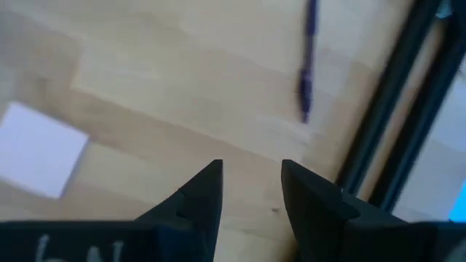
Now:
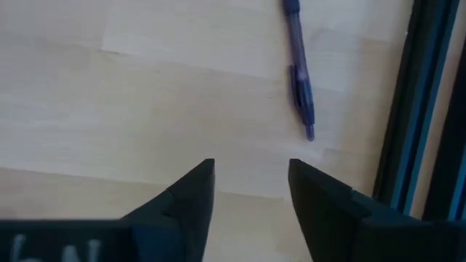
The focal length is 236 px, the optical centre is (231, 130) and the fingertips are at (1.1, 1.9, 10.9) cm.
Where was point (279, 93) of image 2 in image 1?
[288, 86]
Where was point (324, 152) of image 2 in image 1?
[313, 135]
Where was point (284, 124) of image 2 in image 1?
[287, 109]
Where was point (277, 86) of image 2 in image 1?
[288, 81]
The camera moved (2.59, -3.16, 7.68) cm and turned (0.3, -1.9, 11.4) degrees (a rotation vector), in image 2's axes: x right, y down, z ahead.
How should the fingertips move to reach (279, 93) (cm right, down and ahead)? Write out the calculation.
Same point in image 1: (288, 86)
Lens distortion: small
Without the rotation = (288, 86) rotated by (-0.3, 1.9, -11.4) degrees = (286, 76)
Parallax in y = 76 - 93 = -17 px
Pixels from centre = 76 - 130 = -54 px
Depth = (focal length · move down - pixels from centre · move ahead) / parallax = (236 · (-3.16) - (-54) · 7.68) / (-17) = (-745.76 - (-414.72)) / (-17) = -331.04 / (-17) = 19.5 cm
Right of the camera = (x - centre x) · depth / focal length = (279 - 231) · 19.5 / 236 = 4.0 cm
Down from the camera = (y - centre y) · depth / focal length = (93 - 130) · 19.5 / 236 = -3.1 cm
From the fingertips = (right, down, depth) - fingertips = (4.0, -3.1, 19.5) - (1.1, 1.9, 10.9) = (2.9, -5.0, 8.6) cm
If I closed now, would that point be between the fingertips? no
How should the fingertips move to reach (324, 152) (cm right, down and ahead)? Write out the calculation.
Same point in image 1: (313, 135)
Lens distortion: small
Without the rotation = (313, 135) rotated by (-0.3, 1.9, -11.4) degrees = (321, 119)
Parallax in y = 119 - 152 = -33 px
Pixels from centre = 119 - 130 = -11 px
Depth = (focal length · move down - pixels from centre · move ahead) / parallax = (236 · (-3.16) - (-11) · 7.68) / (-33) = (-745.76 - (-84.48)) / (-33) = -661.28 / (-33) = 20.0 cm
Right of the camera = (x - centre x) · depth / focal length = (324 - 231) · 20.0 / 236 = 7.9 cm
Down from the camera = (y - centre y) · depth / focal length = (152 - 130) · 20.0 / 236 = 1.9 cm
From the fingertips = (right, down, depth) - fingertips = (7.9, 1.9, 20.0) - (1.1, 1.9, 10.9) = (6.8, 0.0, 9.1) cm
If I closed now, would that point be between the fingertips? no
